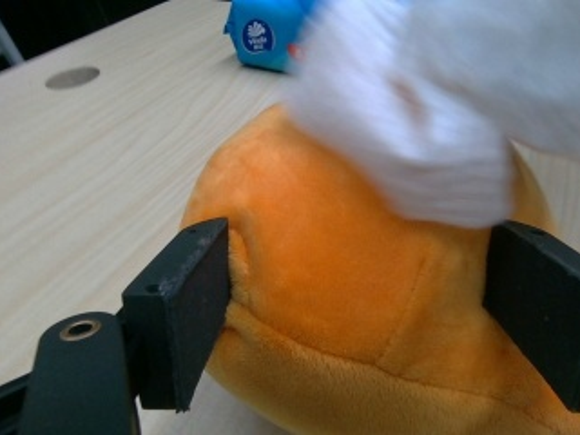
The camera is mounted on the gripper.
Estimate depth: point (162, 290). 6.6 cm.
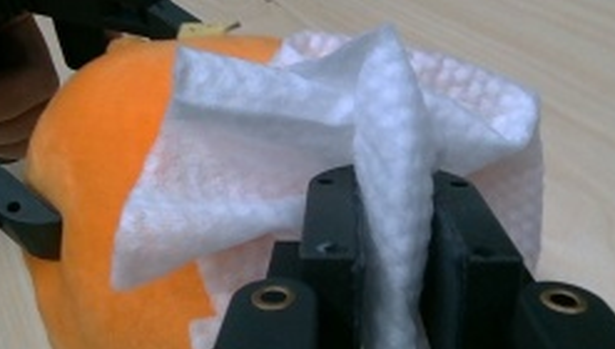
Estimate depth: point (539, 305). 6.5 cm.
